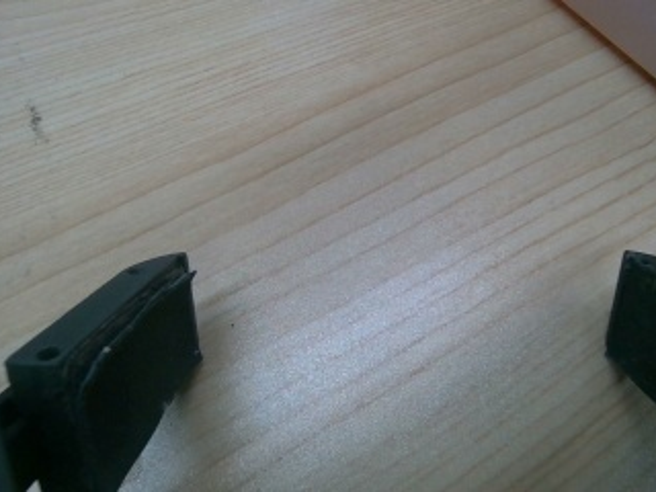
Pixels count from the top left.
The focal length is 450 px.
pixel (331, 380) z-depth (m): 0.099
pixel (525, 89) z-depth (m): 0.134
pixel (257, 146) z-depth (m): 0.128
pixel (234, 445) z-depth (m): 0.094
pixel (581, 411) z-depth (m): 0.093
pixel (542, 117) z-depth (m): 0.129
